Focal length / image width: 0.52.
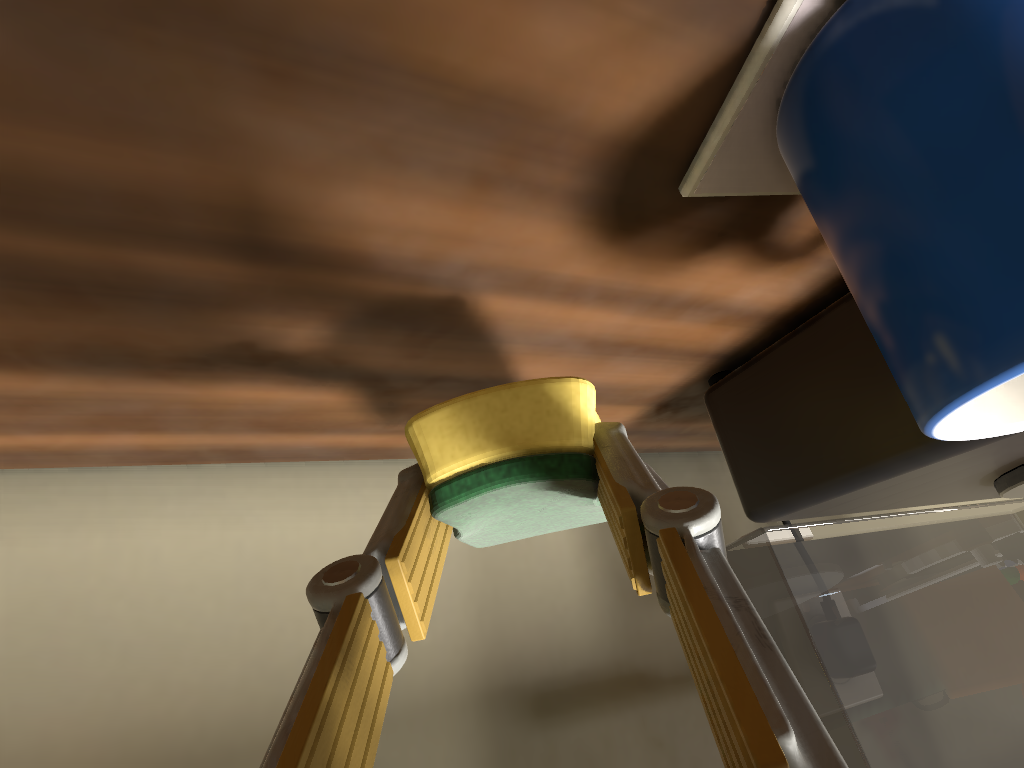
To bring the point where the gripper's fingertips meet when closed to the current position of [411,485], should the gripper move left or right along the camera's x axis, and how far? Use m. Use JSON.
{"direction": "left", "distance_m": 0.032}

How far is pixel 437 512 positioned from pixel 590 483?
45 mm

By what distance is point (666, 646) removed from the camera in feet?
1.29

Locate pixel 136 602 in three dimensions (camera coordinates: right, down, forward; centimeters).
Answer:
(-19.4, 11.3, 28.5)

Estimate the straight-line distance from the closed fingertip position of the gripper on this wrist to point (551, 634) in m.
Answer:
0.23

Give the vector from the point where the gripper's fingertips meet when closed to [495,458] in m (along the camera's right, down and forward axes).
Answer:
(-0.007, -0.014, -0.008)

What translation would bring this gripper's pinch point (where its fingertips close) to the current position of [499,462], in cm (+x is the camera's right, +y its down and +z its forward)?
(-0.5, -1.3, -0.9)

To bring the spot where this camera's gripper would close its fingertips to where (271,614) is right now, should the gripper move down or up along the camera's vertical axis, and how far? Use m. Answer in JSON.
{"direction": "down", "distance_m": 0.092}

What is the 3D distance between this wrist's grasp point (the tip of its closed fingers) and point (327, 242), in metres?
0.10

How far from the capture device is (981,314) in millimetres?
101

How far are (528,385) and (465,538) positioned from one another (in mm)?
74

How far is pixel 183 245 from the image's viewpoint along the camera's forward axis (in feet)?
0.56

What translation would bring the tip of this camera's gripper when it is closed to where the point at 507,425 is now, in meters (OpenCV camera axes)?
(-0.003, -0.024, -0.005)

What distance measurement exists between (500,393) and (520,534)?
0.282 feet

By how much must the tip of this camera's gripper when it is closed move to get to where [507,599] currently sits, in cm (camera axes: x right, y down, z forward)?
(-0.5, 10.6, 19.4)

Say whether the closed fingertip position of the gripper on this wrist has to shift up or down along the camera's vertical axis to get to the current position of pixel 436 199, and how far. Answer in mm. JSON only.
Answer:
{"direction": "up", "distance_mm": 94}

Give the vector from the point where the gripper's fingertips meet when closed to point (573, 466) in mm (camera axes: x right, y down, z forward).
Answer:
(15, -13, -14)

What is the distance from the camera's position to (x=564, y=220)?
0.19 meters

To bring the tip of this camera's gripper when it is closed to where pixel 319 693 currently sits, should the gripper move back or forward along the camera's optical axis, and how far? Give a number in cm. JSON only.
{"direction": "back", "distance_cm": 7.6}

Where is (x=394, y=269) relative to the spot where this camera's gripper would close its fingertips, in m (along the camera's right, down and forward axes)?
(-0.044, -0.077, 0.030)
